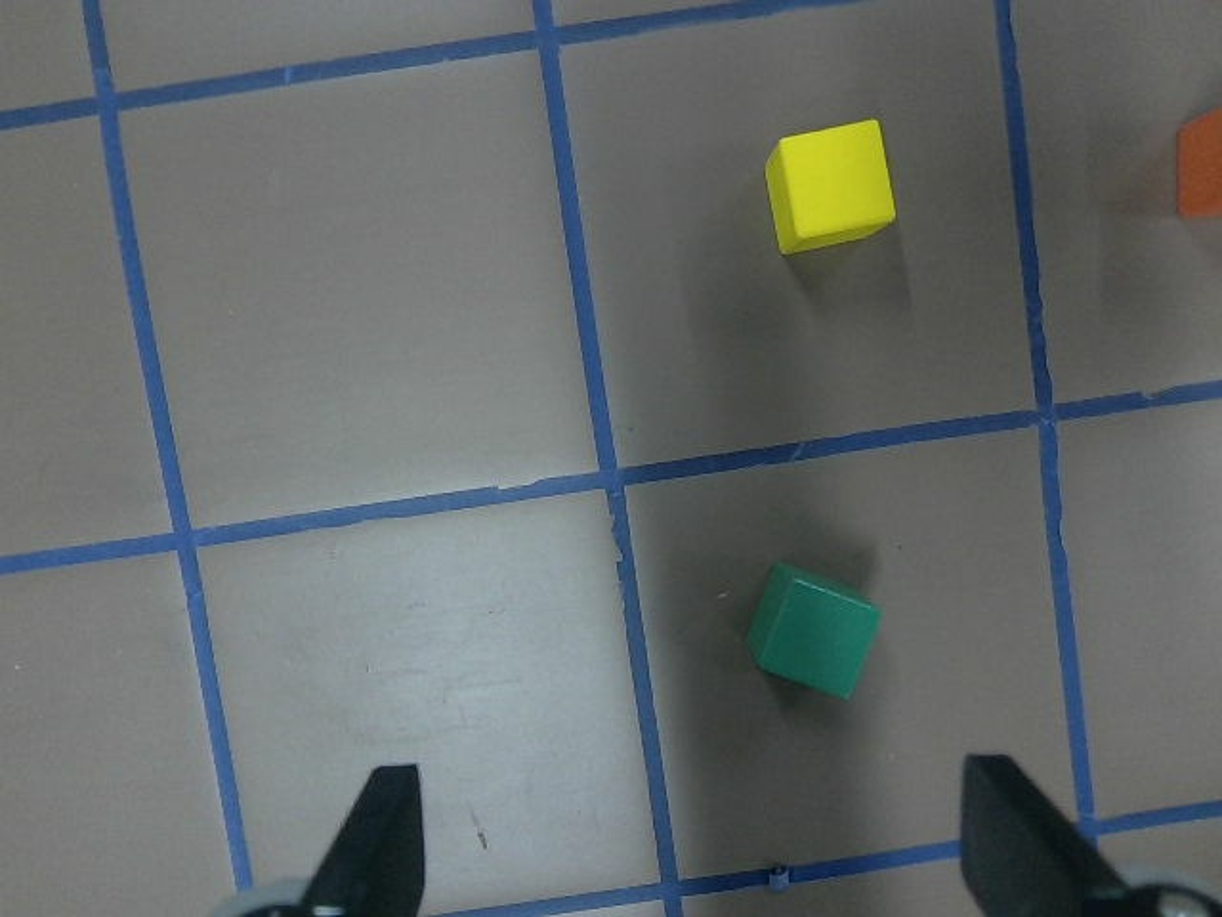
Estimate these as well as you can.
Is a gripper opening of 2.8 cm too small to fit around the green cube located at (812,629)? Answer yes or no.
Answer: yes
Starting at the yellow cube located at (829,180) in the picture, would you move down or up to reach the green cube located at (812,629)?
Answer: down
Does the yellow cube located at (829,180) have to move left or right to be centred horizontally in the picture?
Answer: left
